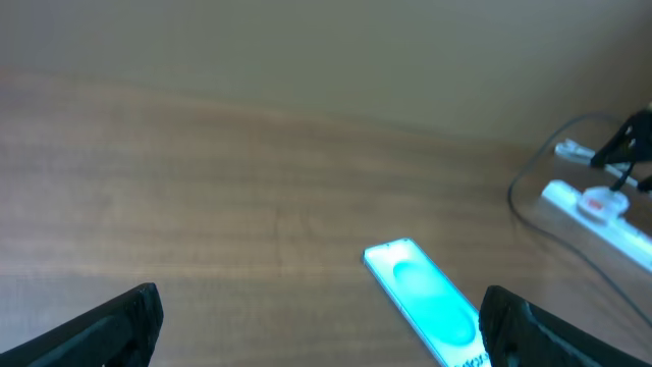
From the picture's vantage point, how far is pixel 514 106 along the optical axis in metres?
0.72

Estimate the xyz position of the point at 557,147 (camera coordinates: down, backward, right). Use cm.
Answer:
(-9.4, -81.4, 57.5)

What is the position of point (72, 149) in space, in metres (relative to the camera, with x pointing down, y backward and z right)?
(-0.040, -0.364, -0.283)

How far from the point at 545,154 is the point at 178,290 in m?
0.85

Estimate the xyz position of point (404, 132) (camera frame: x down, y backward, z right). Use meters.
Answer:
(-0.106, -0.665, 0.158)

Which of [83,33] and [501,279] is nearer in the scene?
[501,279]

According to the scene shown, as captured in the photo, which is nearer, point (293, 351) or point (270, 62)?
point (293, 351)

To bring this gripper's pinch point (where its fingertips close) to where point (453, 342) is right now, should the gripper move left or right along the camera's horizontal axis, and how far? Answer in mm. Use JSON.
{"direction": "right", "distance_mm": 107}

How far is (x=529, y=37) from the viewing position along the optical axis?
0.62 metres

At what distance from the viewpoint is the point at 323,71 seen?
0.58 metres

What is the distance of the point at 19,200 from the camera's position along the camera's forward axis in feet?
0.95

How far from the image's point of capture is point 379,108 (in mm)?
650

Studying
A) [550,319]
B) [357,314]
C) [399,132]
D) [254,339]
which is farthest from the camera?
[399,132]

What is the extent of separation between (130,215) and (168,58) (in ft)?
1.04

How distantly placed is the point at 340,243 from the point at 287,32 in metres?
0.37

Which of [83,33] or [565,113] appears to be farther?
[565,113]

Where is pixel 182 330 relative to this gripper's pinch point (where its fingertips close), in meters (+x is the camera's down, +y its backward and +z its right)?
(0.070, -0.138, -0.101)

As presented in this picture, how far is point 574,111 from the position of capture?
765mm

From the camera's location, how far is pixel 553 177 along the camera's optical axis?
674 millimetres

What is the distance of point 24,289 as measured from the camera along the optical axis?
22.9 cm

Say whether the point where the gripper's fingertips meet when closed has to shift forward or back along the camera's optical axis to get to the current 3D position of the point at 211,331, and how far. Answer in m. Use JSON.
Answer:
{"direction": "forward", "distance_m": 0.142}

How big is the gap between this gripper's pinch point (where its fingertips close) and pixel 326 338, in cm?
18.3

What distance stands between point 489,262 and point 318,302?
0.735 ft

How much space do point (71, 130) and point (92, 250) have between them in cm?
20.5

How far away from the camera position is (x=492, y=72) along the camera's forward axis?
655 mm

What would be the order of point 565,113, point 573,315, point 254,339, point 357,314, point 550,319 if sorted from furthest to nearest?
point 565,113 > point 573,315 > point 357,314 > point 254,339 > point 550,319

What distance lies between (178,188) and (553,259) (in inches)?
18.54
